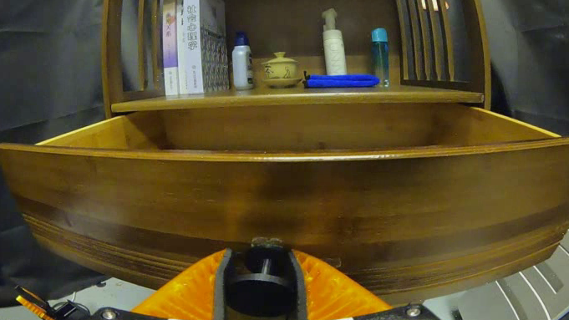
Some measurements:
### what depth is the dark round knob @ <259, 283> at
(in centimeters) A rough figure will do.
12 centimeters

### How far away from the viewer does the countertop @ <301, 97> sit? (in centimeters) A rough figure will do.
32 centimeters

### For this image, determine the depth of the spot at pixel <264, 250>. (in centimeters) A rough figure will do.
14 centimeters

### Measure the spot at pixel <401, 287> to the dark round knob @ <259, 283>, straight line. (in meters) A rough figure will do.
0.11 meters

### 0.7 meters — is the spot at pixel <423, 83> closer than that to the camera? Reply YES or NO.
YES

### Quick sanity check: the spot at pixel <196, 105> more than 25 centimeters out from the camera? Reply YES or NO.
YES

